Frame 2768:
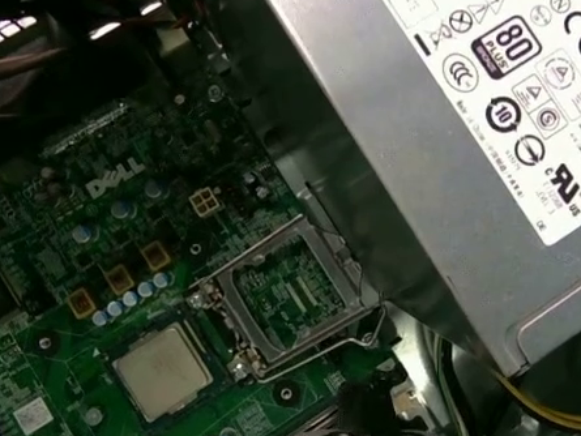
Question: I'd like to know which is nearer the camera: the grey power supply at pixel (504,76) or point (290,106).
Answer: grey power supply at pixel (504,76)

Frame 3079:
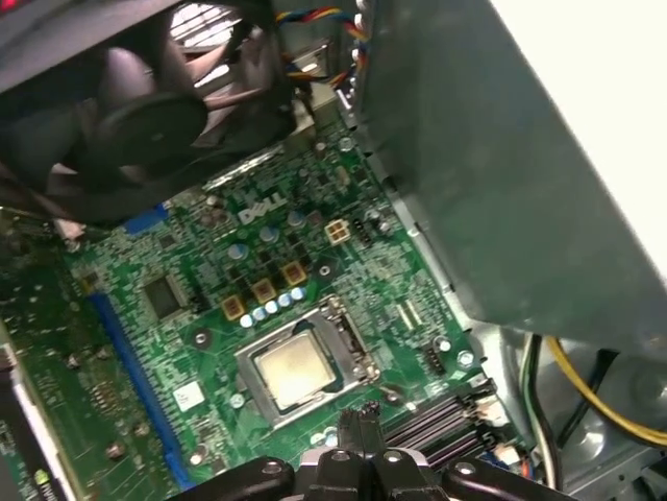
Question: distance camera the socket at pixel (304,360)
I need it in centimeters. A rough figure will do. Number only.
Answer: 21

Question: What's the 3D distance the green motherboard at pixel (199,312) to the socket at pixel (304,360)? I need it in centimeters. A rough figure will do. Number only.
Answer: 6

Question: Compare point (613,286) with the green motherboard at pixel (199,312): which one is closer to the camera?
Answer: point (613,286)

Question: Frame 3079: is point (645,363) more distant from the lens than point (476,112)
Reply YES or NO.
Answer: YES

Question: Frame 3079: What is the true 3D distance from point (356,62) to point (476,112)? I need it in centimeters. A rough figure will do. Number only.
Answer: 8

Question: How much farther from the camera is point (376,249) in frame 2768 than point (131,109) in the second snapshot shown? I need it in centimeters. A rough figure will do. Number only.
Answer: 4

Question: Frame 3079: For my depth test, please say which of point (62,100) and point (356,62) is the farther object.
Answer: point (356,62)

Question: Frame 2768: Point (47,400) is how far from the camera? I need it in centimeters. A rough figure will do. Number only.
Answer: 23

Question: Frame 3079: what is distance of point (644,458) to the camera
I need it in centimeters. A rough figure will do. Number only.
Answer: 22

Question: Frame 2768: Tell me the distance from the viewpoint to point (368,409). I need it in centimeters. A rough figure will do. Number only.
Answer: 13

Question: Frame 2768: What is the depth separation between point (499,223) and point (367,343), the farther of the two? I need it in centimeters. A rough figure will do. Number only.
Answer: 14

